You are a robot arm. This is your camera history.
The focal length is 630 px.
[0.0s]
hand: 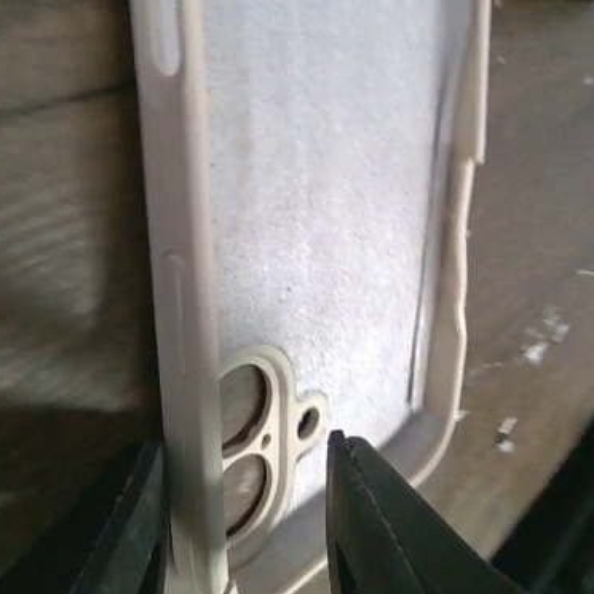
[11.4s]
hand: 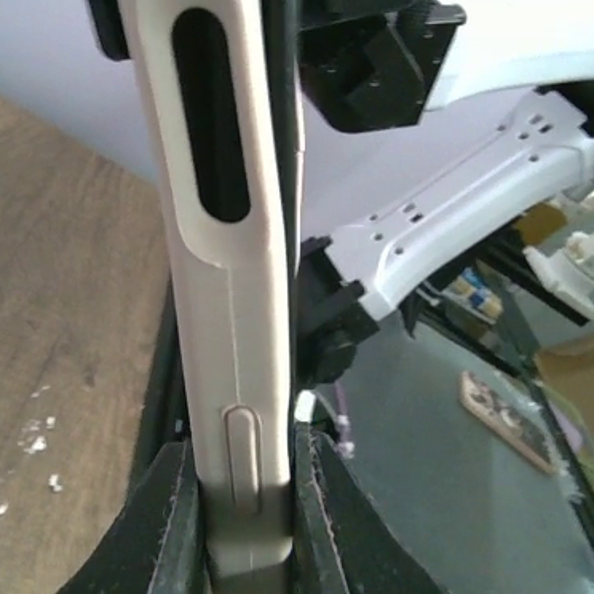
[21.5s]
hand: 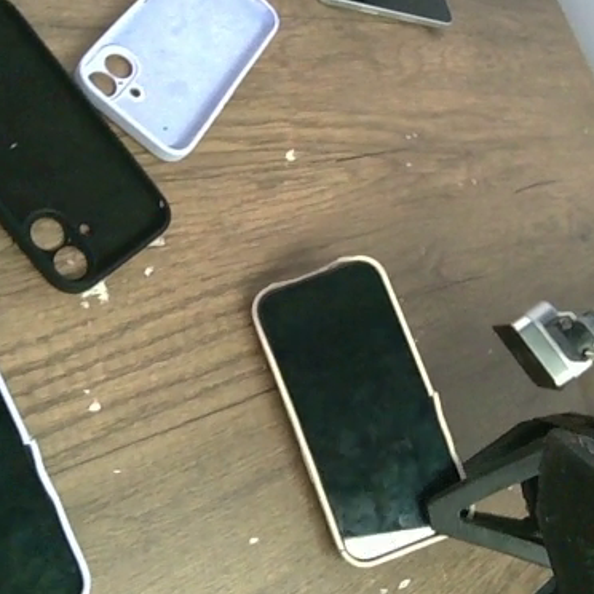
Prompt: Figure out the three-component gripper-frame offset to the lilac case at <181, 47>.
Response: 3.8 centimetres left, 2.3 centimetres up and 32.2 centimetres forward

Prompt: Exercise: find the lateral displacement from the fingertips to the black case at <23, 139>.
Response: 10.8 centimetres left

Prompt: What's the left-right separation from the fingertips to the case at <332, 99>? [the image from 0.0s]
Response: 1.5 centimetres right

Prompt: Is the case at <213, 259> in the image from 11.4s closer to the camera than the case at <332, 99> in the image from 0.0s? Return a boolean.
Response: true

